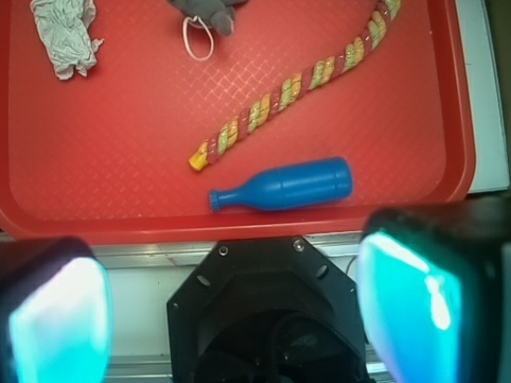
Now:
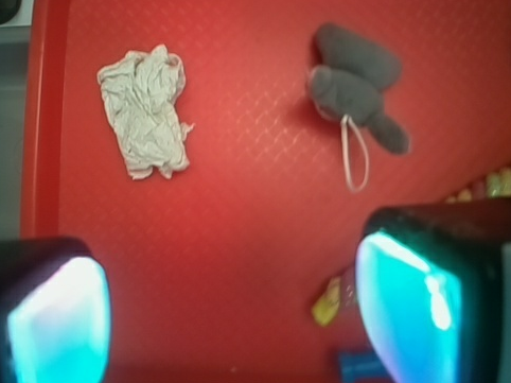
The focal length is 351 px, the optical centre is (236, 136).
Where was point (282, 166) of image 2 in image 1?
[168, 65]
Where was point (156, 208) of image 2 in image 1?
[78, 101]
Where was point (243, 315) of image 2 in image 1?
[144, 173]
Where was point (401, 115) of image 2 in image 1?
[253, 25]
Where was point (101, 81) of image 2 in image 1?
[33, 9]
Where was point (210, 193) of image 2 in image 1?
[117, 88]
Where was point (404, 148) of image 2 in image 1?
[231, 30]
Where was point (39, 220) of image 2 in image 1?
out of view
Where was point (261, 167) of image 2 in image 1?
[153, 67]
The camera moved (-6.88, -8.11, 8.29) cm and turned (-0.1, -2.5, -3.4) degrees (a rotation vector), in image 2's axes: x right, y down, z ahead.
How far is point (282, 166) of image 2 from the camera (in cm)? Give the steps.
In image 1: (168, 65)
Lens distortion: small
Corrected for the turn = (168, 65) rotated by (0.1, 2.5, 3.4) degrees = (188, 61)
Shift in y = 61 - 166 = -105 px
Pixels from centre = 61 - 136 = -75 px
Depth = (focal length · move down - pixels from centre · move ahead) / shift = (351 · (-8.11) - (-75) · 8.29) / (-105) = (-2846.61 - (-621.75)) / (-105) = -2224.86 / (-105) = 21.2 cm
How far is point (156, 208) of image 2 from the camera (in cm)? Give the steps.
In image 1: (78, 101)
Lens distortion: small
Corrected for the turn = (78, 101) rotated by (0.1, 2.5, 3.4) degrees = (98, 92)
Shift in y = 92 - 208 = -116 px
Pixels from centre = 92 - 136 = -44 px
Depth = (focal length · move down - pixels from centre · move ahead) / shift = (351 · (-8.11) - (-44) · 8.29) / (-116) = (-2846.61 - (-364.76)) / (-116) = -2481.85 / (-116) = 21.4 cm
